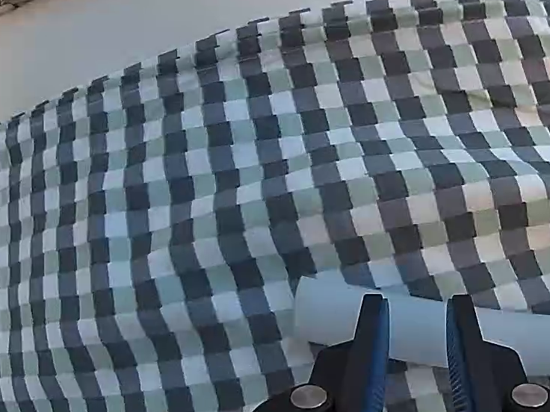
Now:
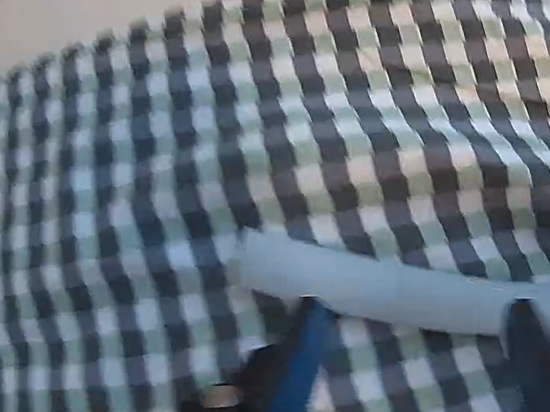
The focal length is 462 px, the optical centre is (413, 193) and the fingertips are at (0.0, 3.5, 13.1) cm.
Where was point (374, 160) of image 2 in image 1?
[437, 196]
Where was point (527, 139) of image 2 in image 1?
out of view
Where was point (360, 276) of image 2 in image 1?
[426, 321]
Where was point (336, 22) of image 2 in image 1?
[384, 45]
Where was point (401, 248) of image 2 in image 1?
[468, 289]
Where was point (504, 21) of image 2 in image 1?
out of view
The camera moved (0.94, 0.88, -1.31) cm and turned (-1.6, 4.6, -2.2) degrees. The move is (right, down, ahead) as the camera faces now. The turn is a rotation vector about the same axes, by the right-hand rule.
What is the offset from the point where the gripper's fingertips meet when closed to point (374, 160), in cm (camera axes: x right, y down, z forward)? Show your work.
Match in image 1: (437, 196)
Lens distortion: small
Without the rotation = (437, 196) rotated by (1.6, -4.6, 2.2) degrees = (400, 183)
Shift in x = 400 - 374 = 26 px
Pixels from centre = 400 - 413 = -13 px
Depth = (focal length * move right - pixels from centre * move ahead) / shift = (462 * 0.94 - (-13) * (-1.31)) / 26 = (434.28 - 17.03) / 26 = 417.25 / 26 = 16.0 cm
Right of the camera = (x - centre x) * depth / focal length = (374 - 413) * 16.0 / 462 = -1.4 cm
Down from the camera = (y - centre y) * depth / focal length = (160 - 193) * 16.0 / 462 = -1.1 cm
From the fingertips = (right, down, depth) - fingertips = (-1.4, -1.1, 16.0) - (0.0, 3.5, 13.1) = (-1.4, -4.6, 2.9) cm
Between the fingers? no
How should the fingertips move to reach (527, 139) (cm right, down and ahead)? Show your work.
Match in image 1: out of view, so can't triangulate
Depth ≈ 18.6 cm
Right of the camera ≈ 4.8 cm
Down from the camera ≈ -2.2 cm
From the fingertips = (right, down, depth) - fingertips = (4.8, -2.2, 18.6) - (0.0, 3.5, 13.1) = (4.8, -5.7, 5.5) cm
Between the fingers? no
